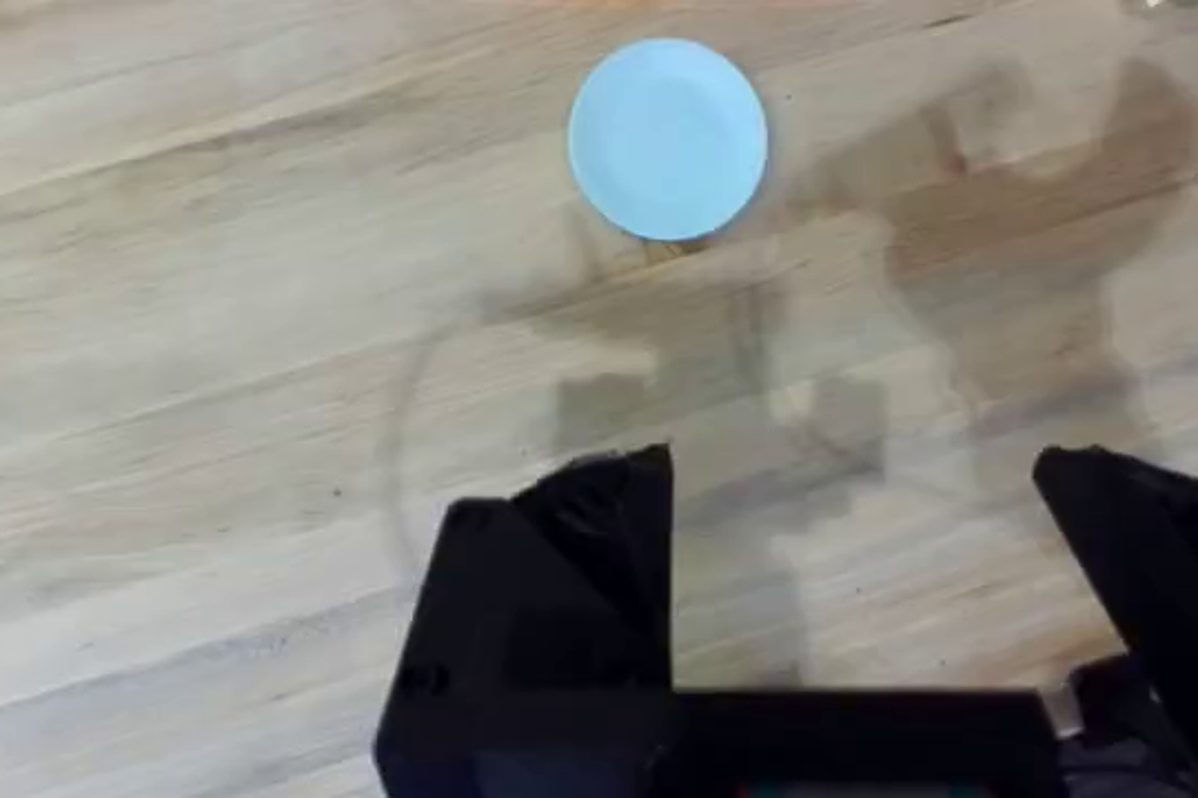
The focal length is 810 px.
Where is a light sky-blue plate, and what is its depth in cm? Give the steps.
Position in the image: (666, 111)
Edge pixels: (569, 140), (766, 140)
Span in pixels = 766 - 569 = 197 px
Physical span ~ 11.4 cm
Distance = focal length * physical span / span in pixels = 810 * 11.4 / 197 = 46.9 cm
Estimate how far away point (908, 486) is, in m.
0.50
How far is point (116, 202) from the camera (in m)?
0.45
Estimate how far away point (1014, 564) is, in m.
0.50
